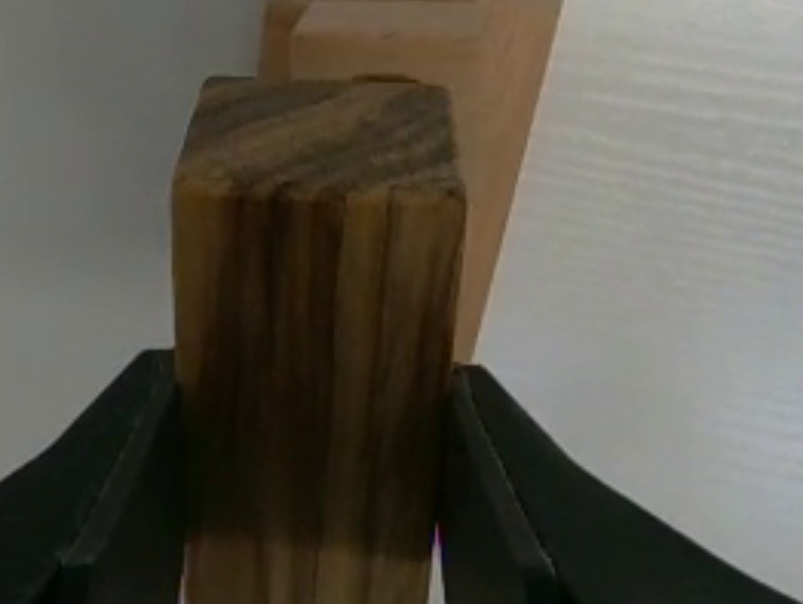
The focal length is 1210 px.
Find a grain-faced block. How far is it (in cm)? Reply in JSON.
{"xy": [317, 197], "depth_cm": 11.7}
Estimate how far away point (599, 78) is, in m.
0.244
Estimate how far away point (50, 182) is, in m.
0.262
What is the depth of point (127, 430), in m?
0.109
